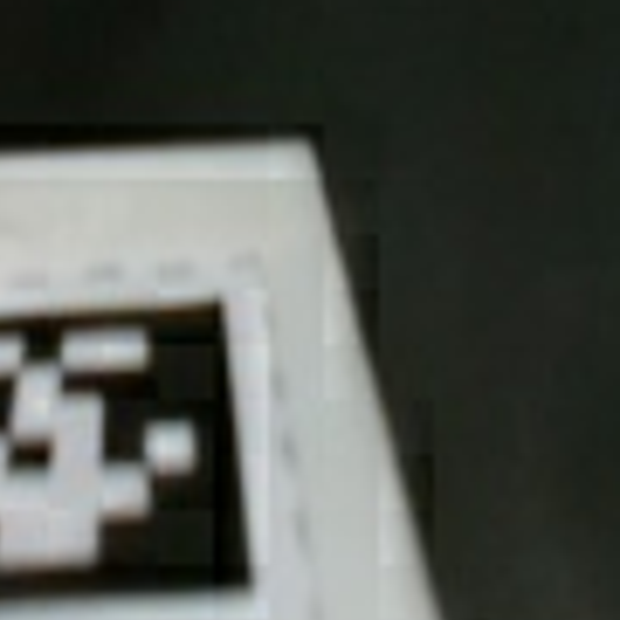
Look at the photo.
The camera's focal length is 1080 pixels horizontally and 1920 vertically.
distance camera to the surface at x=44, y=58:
0.122 m
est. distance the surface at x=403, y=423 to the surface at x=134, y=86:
0.041 m
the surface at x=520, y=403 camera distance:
0.140 m
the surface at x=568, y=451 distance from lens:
0.142 m
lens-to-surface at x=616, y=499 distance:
0.144 m
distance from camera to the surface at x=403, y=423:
0.138 m
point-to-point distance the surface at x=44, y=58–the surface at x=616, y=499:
0.078 m
